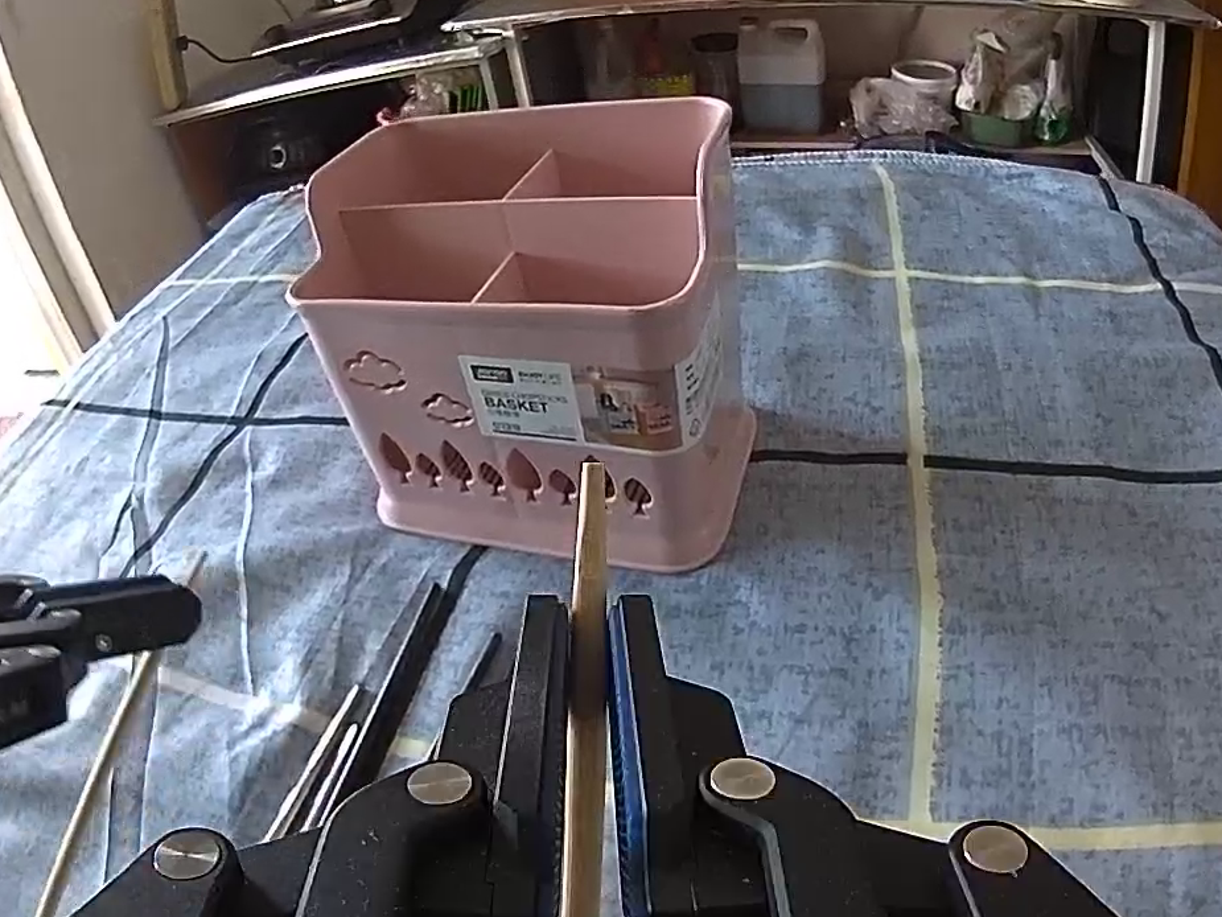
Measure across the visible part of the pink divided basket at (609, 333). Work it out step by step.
Physical size ~ 17.2 cm
Edges: (502, 110), (536, 551)
Size in pixels = sqrt((536 - 502)**2 + (551 - 110)**2) = 442 px
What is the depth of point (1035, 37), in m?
1.150
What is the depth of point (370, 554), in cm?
31.6
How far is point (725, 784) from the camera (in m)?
0.075
